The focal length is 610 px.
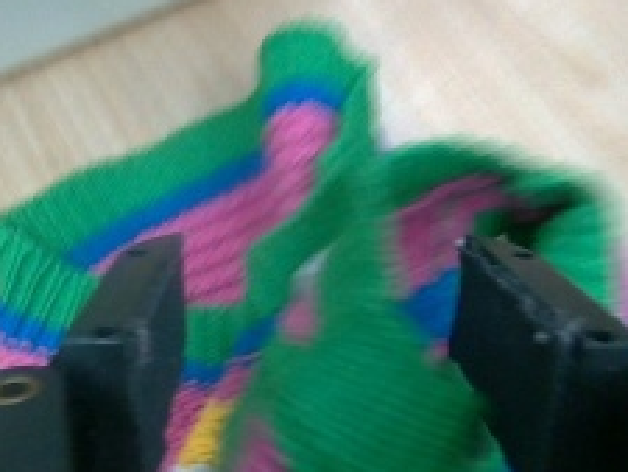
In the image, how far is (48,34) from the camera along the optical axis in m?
0.172

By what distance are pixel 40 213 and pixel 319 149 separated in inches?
3.02

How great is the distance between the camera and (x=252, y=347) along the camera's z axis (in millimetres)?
151

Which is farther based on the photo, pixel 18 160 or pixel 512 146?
pixel 512 146

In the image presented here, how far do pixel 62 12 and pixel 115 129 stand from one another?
3.8 cm

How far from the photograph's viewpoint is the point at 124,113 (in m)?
0.175

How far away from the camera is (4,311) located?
0.482 ft

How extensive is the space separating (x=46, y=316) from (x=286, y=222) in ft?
0.216

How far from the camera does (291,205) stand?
157 millimetres

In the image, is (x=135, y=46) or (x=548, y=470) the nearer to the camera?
(x=548, y=470)

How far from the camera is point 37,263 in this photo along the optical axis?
153mm

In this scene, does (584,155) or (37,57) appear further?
(584,155)

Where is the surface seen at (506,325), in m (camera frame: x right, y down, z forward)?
(0.027, 0.012, 0.087)

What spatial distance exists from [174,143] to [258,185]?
28 mm

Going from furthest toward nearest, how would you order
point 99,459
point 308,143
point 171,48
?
point 171,48 > point 308,143 > point 99,459

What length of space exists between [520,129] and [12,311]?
16.3 cm

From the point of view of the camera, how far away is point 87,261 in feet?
0.518

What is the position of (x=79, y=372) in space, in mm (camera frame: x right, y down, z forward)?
(-28, 16, 69)

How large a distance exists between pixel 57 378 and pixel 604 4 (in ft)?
0.764

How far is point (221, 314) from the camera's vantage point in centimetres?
15.7

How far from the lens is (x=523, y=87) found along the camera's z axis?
0.689ft

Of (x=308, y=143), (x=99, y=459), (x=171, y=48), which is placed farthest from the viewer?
(x=171, y=48)

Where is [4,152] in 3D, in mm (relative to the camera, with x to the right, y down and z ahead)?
(-87, -24, 164)
